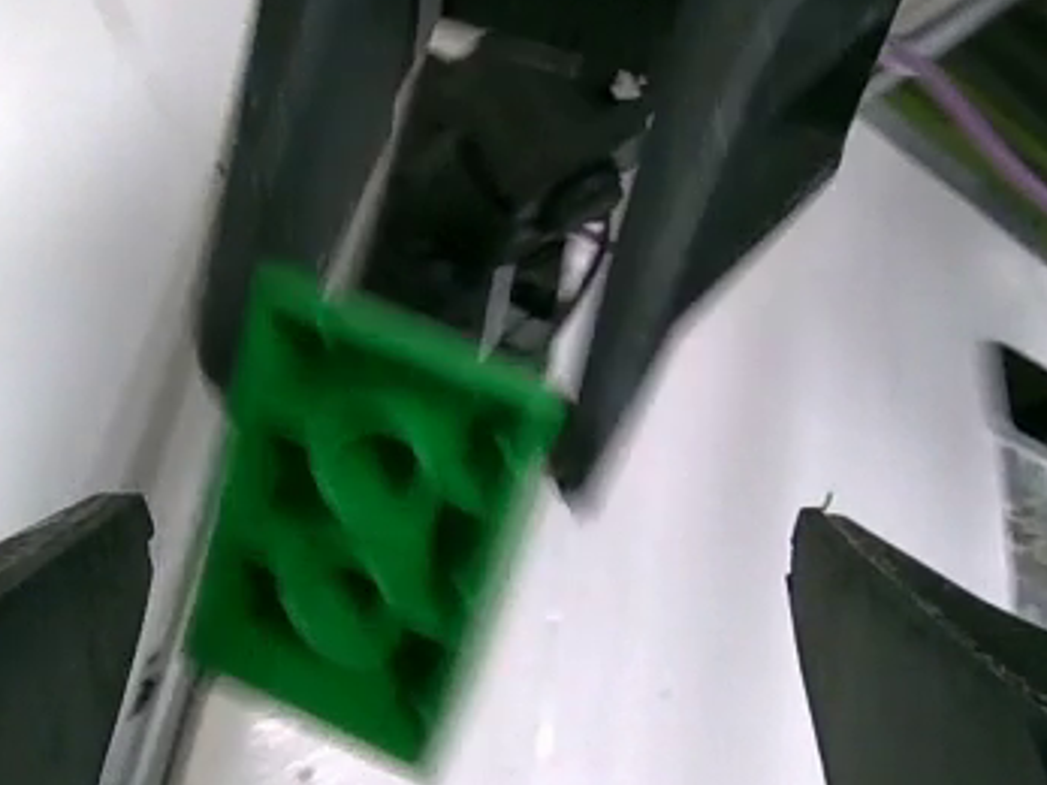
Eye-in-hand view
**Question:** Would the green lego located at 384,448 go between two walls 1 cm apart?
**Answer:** nope

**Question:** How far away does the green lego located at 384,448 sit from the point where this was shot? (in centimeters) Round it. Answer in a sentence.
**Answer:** Its depth is about 13 cm.

